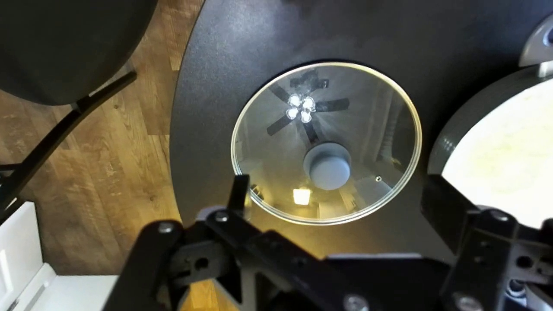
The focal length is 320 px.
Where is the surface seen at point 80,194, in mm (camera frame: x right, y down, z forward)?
(-882, 169, 1410)

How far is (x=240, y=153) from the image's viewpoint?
1.485 feet

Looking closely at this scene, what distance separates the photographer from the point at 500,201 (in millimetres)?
486

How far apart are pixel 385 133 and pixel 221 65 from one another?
23.5 centimetres

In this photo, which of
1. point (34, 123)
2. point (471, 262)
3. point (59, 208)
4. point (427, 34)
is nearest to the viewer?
point (471, 262)

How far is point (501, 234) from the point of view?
10.2cm

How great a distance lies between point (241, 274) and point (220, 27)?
1.087 feet

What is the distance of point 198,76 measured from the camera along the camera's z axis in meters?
0.397

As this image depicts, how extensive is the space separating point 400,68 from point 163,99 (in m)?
0.974

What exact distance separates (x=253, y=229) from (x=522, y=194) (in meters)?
0.528

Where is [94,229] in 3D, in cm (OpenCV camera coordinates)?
(-88.6, 34.8, 152.3)

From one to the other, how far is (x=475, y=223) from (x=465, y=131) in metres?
0.298

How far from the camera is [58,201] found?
4.707 feet

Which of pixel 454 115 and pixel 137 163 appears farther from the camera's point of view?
pixel 137 163

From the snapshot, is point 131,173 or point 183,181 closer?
point 183,181

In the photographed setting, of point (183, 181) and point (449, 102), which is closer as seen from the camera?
point (449, 102)

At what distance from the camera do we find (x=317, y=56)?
1.257ft

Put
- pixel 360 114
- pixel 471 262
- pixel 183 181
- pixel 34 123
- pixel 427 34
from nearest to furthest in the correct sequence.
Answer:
pixel 471 262
pixel 427 34
pixel 360 114
pixel 183 181
pixel 34 123

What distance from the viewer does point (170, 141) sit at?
0.446m

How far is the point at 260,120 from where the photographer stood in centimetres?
42.6

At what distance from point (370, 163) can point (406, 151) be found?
0.052m

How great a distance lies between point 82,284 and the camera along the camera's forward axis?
168.0 cm

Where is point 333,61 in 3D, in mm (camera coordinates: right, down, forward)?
(66, -116, 385)
